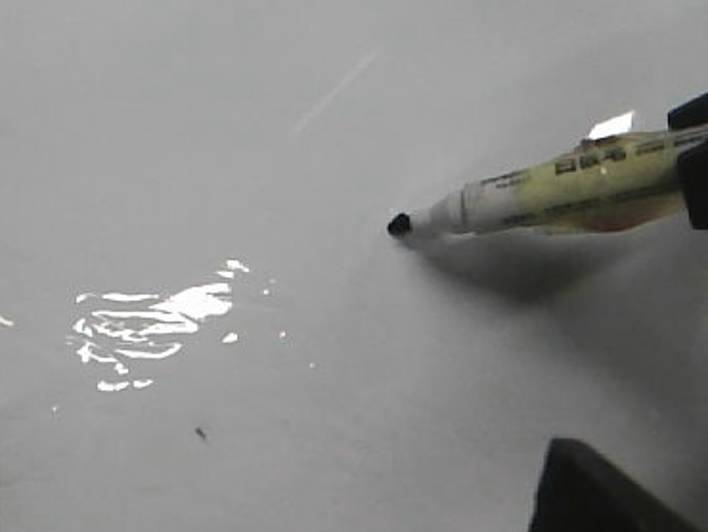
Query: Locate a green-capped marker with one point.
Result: not in the image
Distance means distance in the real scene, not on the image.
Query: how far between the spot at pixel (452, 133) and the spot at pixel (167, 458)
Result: about 4.9 inches
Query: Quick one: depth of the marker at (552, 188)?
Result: about 9.6 inches
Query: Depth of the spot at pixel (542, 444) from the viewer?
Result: about 11.3 inches
